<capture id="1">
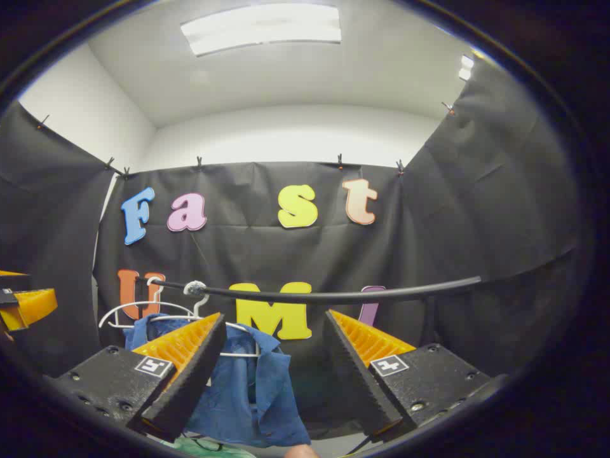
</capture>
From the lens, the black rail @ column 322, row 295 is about 25.2 cm away.
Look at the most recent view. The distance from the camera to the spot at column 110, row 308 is 53.0 cm.
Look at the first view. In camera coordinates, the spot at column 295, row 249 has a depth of 87.6 cm.
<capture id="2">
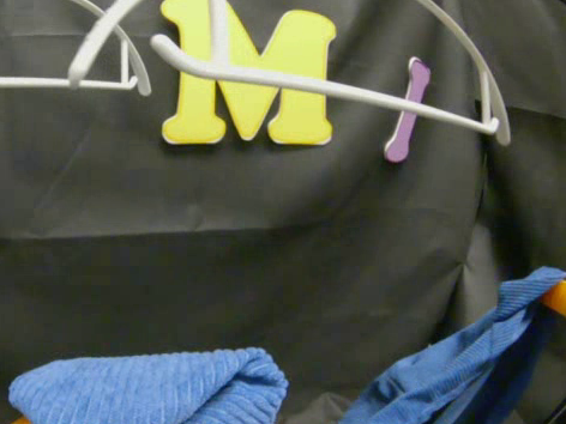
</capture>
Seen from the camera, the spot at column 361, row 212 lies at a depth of 85.5 cm.
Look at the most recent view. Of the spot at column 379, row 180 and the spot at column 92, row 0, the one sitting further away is the spot at column 379, row 180.
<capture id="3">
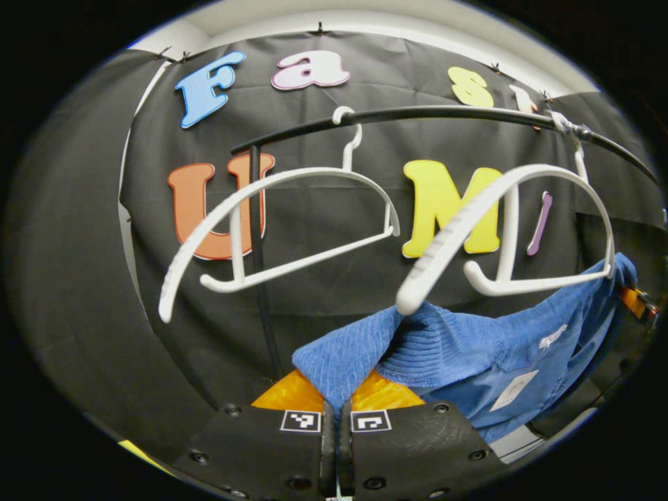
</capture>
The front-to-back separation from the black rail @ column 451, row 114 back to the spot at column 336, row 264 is 39.7 cm.
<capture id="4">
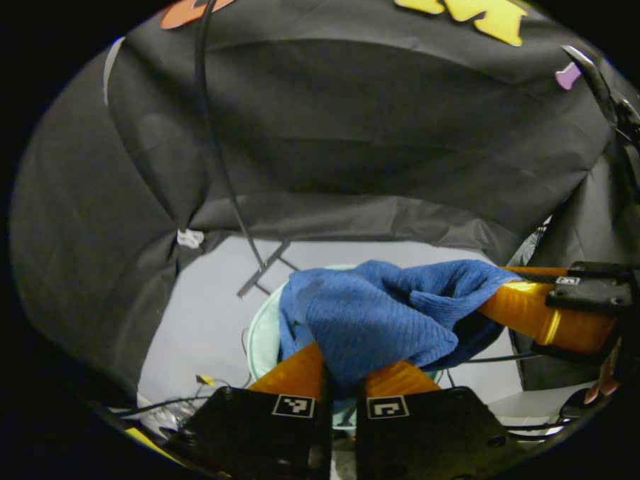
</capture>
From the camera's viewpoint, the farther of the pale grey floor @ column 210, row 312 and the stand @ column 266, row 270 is the stand.
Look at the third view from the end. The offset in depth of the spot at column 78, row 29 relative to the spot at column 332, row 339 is -54.2 cm.
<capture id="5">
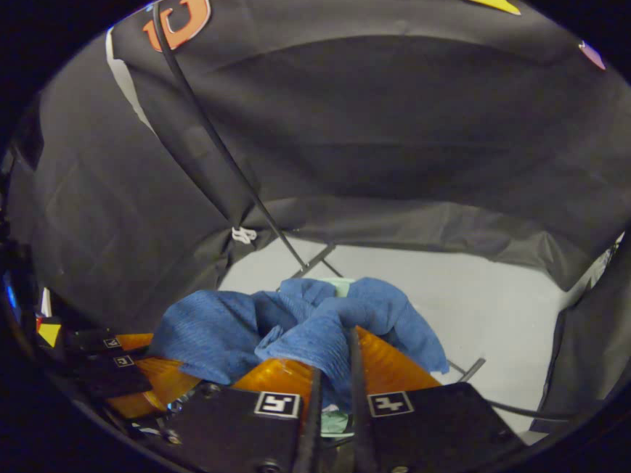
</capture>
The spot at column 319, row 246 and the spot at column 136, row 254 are 85.9 cm apart.
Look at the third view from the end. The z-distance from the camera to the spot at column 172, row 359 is 51.5 cm.
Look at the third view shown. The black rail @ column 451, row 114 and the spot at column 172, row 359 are 94.3 cm apart.
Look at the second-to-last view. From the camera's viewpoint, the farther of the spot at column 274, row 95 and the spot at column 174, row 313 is the spot at column 174, row 313.
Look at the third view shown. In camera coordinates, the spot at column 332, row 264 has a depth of 54.8 cm.
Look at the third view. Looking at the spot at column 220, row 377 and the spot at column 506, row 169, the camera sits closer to the spot at column 506, row 169.
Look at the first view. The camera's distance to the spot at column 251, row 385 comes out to 30.3 cm.
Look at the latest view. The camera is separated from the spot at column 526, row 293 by 56.6 cm.
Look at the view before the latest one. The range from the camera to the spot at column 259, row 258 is 72.3 cm.
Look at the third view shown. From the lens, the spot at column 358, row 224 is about 52.4 cm away.
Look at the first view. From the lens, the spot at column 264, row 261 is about 83.8 cm away.
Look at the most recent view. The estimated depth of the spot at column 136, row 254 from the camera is 81.9 cm.
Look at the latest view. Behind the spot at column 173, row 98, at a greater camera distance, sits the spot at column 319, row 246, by 57.9 cm.
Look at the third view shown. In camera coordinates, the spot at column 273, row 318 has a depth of 57.1 cm.
